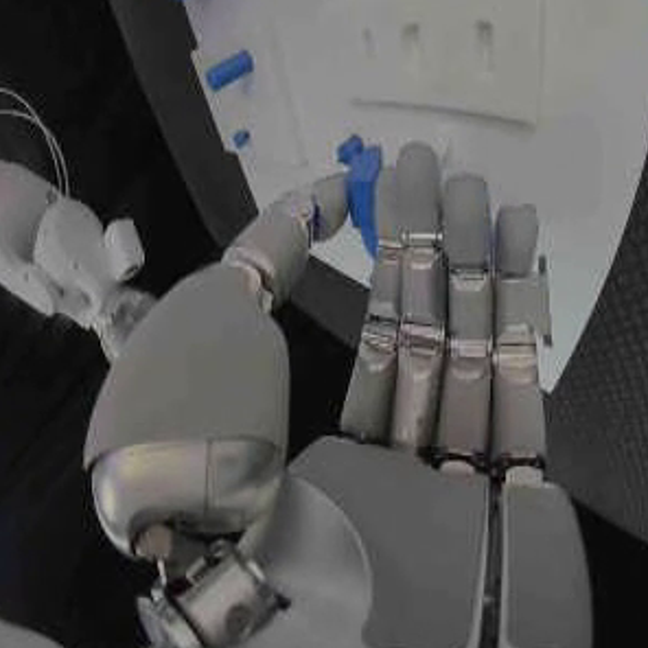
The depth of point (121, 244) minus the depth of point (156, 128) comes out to -32.1 cm.
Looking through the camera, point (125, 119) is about 50.2 cm away.
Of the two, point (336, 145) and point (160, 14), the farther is point (160, 14).
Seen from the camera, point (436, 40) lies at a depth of 10.1 cm.
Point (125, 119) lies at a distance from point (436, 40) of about 68.4 cm.
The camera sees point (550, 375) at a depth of 18.1 cm.
